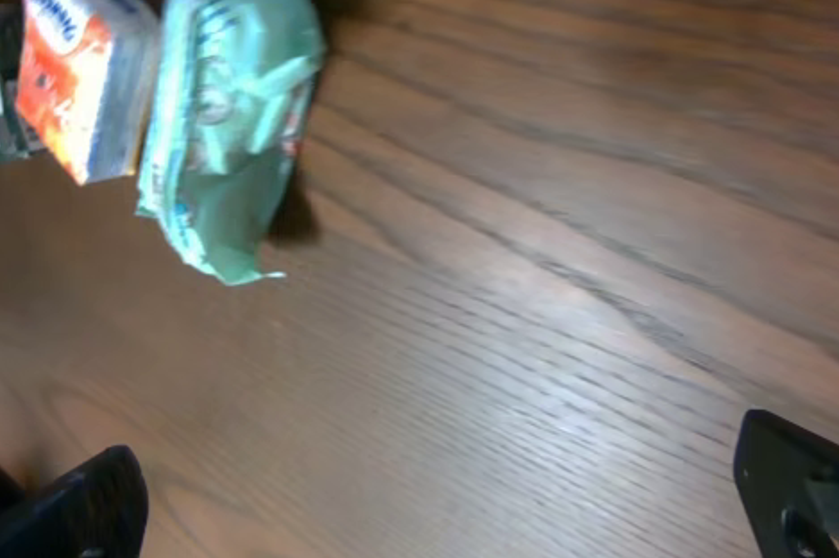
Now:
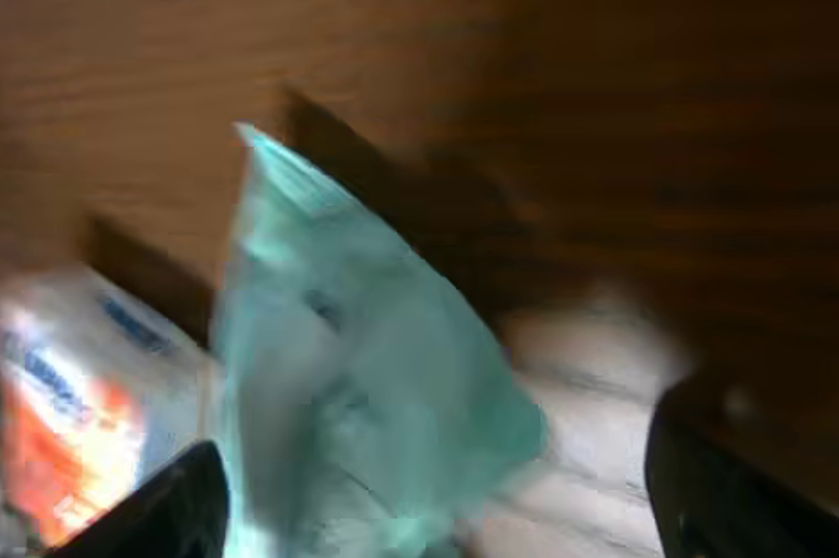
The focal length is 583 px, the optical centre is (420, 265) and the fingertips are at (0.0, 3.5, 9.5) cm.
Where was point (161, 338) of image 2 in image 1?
[136, 9]
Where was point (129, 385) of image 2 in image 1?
[113, 26]
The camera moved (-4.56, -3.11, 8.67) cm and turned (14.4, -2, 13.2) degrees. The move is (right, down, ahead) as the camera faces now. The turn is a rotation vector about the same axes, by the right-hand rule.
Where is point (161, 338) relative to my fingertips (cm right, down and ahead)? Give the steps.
In image 1: (136, 9)
Lens distortion: small
With the camera's turn undone = (136, 9) rotated by (-14.4, 2, -13.2) degrees = (146, 233)
Disparity in y = 233 − 338 = -105 px
Pixels from centre = 233 − 265 = -32 px
Depth = (focal length × move down − pixels from centre × move ahead) ÷ disparity = (583 × (-3.11) − (-32) × 8.67) ÷ (-105) = (-1813.13 − (-277.44)) ÷ (-105) = -1535.69 ÷ (-105) = 14.6 cm
Right of the camera = (x − centre x) × depth ÷ focal length = (161 − 420) × 14.6 ÷ 583 = -6.5 cm
Down from the camera = (y − centre y) × depth ÷ focal length = (338 − 265) × 14.6 ÷ 583 = 1.8 cm
From the fingertips = (right, down, depth) − fingertips = (-6.5, 1.8, 14.6) − (0.0, 3.5, 9.5) = (-6.5, -1.7, 5.1) cm
Would the fingertips close on that exact spot? no
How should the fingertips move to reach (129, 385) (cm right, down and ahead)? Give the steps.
In image 1: (113, 26)
Lens distortion: small
With the camera's turn undone = (113, 26) rotated by (-14.4, 2, -13.2) degrees = (127, 253)
Disparity in y = 253 − 385 = -132 px
Pixels from centre = 253 − 265 = -12 px
Depth = (focal length × move down − pixels from centre × move ahead) ÷ disparity = (583 × (-3.11) − (-12) × 8.67) ÷ (-132) = (-1813.13 − (-104.04)) ÷ (-132) = -1709.09 ÷ (-132) = 12.9 cm
Right of the camera = (x − centre x) × depth ÷ focal length = (129 − 420) × 12.9 ÷ 583 = -6.4 cm
Down from the camera = (y − centre y) × depth ÷ focal length = (385 − 265) × 12.9 ÷ 583 = 2.7 cm
From the fingertips = (right, down, depth) − fingertips = (-6.4, 2.7, 12.9) − (0.0, 3.5, 9.5) = (-6.4, -0.8, 3.4) cm
Would the fingertips close on that exact spot? no
